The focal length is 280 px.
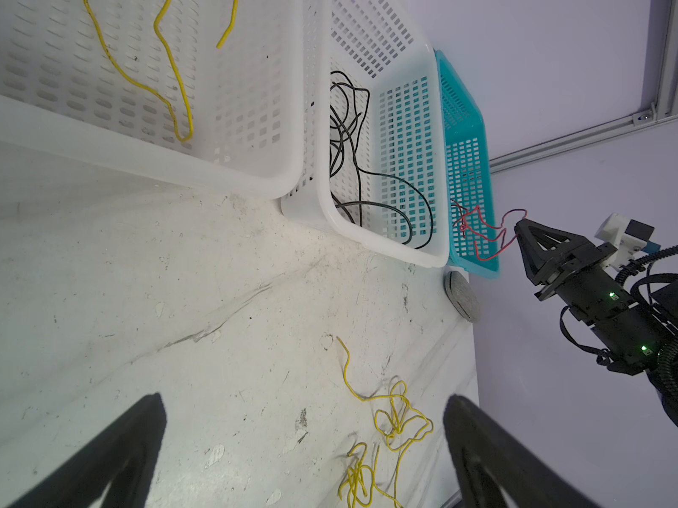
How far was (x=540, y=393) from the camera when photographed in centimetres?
74.4

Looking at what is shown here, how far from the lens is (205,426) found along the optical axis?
0.24 metres

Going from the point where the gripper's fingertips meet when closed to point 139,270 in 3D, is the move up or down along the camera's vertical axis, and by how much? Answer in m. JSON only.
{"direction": "up", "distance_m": 0.037}

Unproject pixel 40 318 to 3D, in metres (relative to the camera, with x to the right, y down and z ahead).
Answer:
(-0.193, 0.039, 0.164)

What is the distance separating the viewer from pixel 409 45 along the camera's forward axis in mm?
467

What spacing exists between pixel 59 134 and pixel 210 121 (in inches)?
6.56

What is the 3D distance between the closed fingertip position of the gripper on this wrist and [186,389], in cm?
18.7

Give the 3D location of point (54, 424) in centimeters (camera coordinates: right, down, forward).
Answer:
(-18.2, 10.2, 16.4)

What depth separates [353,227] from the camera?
0.840ft

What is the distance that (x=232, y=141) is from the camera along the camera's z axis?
24.2cm

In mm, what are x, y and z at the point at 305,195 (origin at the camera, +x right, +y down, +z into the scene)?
(-33, -51, 263)

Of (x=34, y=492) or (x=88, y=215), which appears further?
(x=88, y=215)

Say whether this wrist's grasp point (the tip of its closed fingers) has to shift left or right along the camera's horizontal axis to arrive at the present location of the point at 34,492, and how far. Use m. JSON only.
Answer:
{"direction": "left", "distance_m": 0.048}

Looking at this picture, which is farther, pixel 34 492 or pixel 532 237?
pixel 532 237

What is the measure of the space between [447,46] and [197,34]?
43.6 cm

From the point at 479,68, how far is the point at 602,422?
72.8 cm

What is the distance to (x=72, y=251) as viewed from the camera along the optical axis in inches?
7.11

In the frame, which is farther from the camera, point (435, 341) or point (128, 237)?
point (435, 341)

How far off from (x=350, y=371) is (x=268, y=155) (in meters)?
0.29

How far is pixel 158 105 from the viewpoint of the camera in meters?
0.23

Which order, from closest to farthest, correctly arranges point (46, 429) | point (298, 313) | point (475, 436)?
point (475, 436) < point (46, 429) < point (298, 313)

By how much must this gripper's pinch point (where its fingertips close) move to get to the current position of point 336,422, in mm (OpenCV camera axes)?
(6, 144, 264)

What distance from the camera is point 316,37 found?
10.23 inches

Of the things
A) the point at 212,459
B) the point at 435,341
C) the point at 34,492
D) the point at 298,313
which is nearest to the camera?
the point at 34,492

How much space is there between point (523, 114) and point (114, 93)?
30.87 inches

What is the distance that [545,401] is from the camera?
736mm

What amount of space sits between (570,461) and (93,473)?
0.93 m
